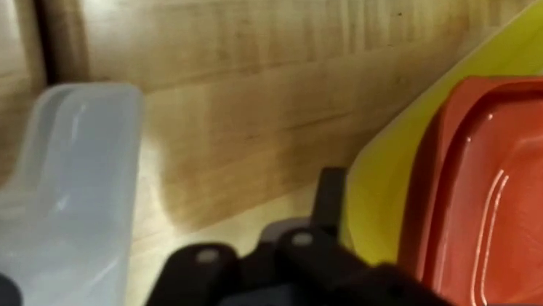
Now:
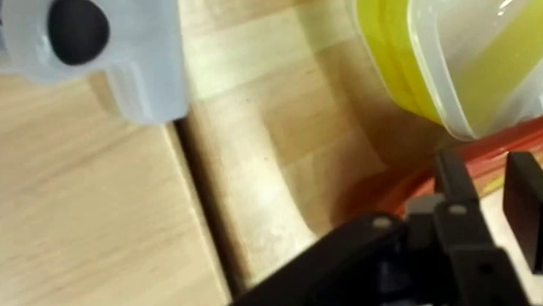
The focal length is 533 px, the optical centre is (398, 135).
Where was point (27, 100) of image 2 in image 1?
out of view
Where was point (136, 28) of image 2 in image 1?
[66, 280]
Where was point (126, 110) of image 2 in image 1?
out of view
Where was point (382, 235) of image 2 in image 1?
on the gripper
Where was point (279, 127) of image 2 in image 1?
out of view
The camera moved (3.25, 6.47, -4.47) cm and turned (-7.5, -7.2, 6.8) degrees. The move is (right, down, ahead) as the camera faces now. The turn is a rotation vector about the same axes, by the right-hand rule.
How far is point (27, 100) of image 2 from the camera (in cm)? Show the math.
Same point in image 1: out of view, so can't triangulate
Depth ≈ 19.7 cm
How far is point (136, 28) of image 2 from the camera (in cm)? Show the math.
Same point in image 1: (66, 280)
Lens distortion: small
Without the rotation = (66, 280) rotated by (7.5, 7.2, -6.8) degrees = (174, 231)
Disparity in y = 231 - 28 = 203 px
Pixels from centre = 231 - 135 = 96 px
Depth = (focal length · move down - pixels from centre · move ahead) / disparity = (533 · 6.47 - 96 · (-4.47)) / 203 = (3448.51 - (-429.12)) / 203 = 3877.63 / 203 = 19.1 cm
